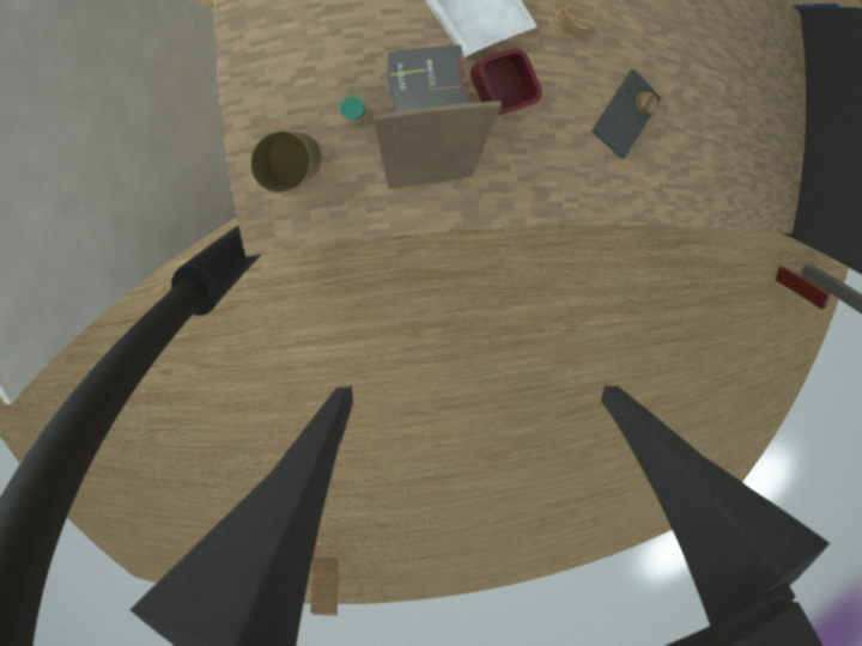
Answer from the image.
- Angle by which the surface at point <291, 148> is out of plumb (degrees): 90 degrees
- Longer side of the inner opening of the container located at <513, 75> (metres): 0.067 m
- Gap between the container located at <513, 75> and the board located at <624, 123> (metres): 0.112 m
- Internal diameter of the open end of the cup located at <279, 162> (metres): 0.074 m
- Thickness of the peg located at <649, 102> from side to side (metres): 0.035 m
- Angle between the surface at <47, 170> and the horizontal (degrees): 90 degrees
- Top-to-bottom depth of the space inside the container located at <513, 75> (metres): 0.040 m
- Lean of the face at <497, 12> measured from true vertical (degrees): 90 degrees
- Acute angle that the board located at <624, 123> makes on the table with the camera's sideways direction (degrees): 59 degrees
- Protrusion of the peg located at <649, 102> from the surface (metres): 0.015 m
